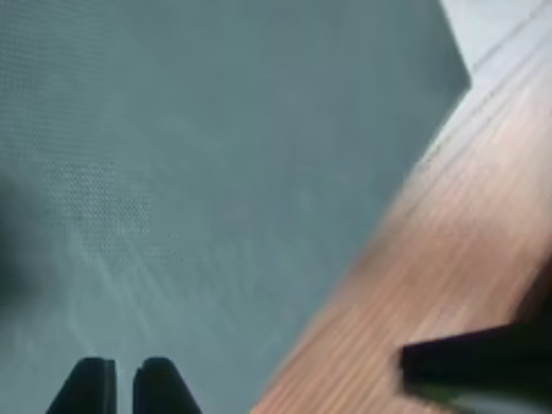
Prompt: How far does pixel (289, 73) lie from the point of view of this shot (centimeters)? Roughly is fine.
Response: Maybe 27 cm.

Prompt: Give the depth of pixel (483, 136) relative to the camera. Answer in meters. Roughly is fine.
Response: It's 0.37 m away.

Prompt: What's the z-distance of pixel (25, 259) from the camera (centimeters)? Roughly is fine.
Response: It's roughly 20 cm from the lens.

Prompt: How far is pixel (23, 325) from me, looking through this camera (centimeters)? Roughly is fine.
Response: 20 cm, roughly.

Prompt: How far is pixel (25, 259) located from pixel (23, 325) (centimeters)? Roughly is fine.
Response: About 2 cm apart.

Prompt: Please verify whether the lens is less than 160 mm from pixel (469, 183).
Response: no

